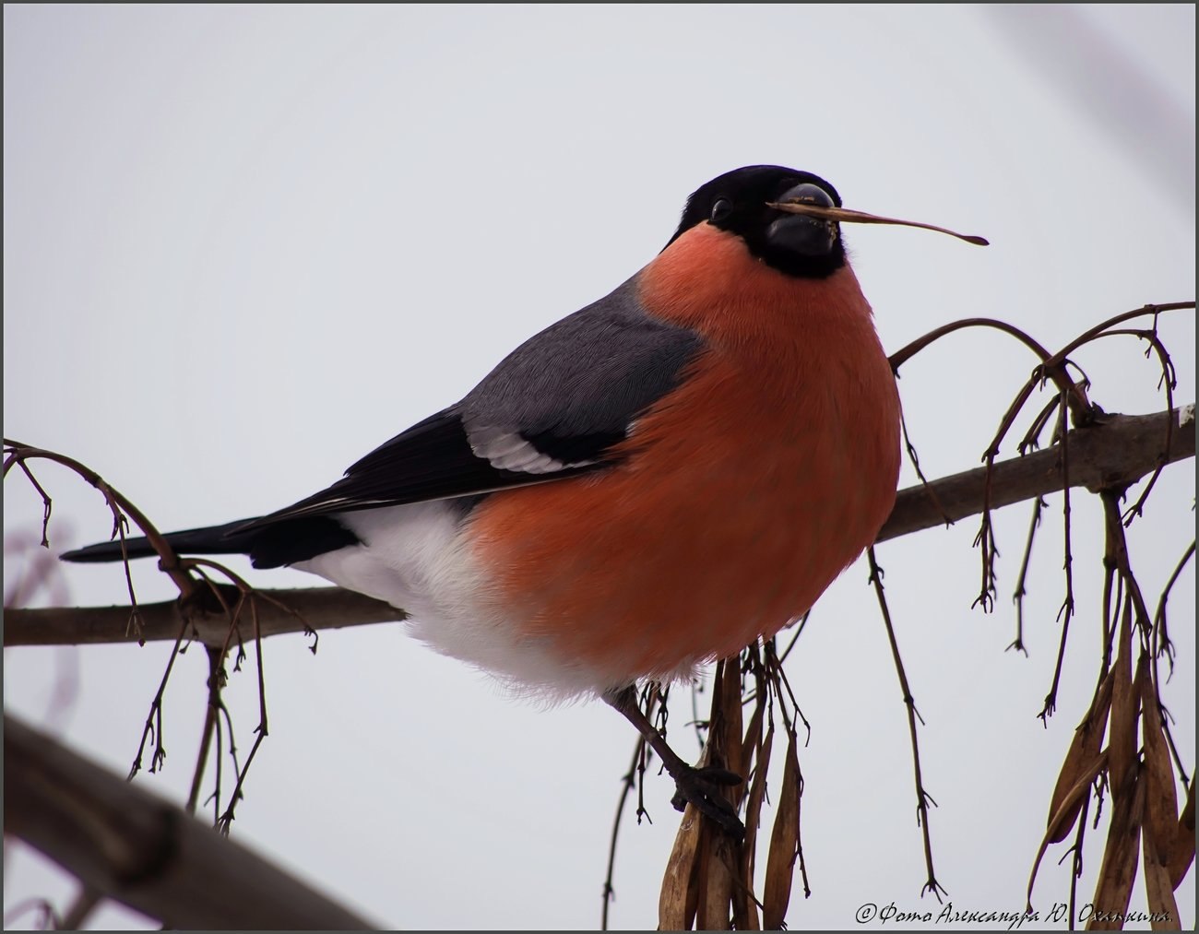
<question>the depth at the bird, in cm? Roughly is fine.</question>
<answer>Close to 27 centimetres.</answer>
